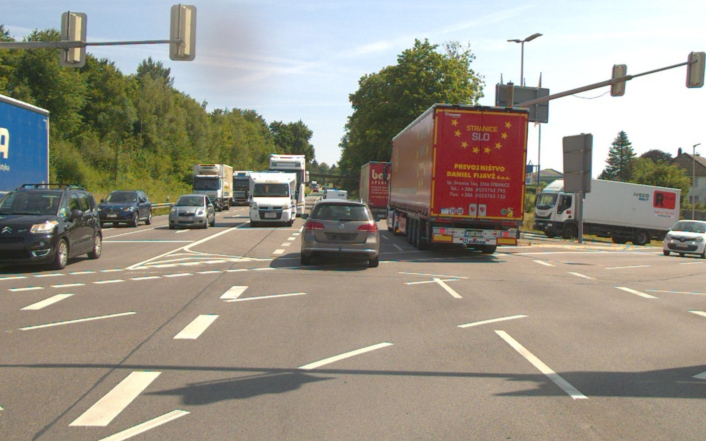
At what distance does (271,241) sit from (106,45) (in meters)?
8.17

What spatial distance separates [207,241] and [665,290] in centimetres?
1440

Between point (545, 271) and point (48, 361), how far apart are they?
40.7ft

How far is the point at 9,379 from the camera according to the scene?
6.14 meters

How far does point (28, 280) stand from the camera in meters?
13.1

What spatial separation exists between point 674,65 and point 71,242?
1824 centimetres

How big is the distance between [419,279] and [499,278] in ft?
6.26

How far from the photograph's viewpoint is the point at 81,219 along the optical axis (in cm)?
1620

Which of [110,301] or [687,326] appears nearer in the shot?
[687,326]

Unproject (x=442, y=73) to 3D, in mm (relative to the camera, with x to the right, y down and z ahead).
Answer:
(9503, -14863, 77407)

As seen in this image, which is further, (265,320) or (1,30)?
(1,30)

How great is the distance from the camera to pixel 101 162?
74441 millimetres

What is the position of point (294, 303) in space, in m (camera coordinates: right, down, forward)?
(-0.82, 1.12, 10.39)

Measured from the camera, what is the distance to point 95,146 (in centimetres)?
7165

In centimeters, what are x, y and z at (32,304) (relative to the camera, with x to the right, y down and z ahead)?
(-438, 110, 1011)

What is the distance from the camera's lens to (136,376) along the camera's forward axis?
6256mm

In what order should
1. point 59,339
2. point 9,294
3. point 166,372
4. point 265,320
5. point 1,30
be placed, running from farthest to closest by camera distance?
point 1,30 > point 9,294 > point 265,320 > point 59,339 > point 166,372

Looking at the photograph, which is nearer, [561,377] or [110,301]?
[561,377]

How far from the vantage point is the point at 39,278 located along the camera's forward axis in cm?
1334

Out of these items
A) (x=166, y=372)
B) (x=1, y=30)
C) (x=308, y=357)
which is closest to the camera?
(x=166, y=372)

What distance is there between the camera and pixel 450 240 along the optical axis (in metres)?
19.5

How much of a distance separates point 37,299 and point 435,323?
5.92m

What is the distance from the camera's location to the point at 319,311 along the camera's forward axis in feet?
32.3
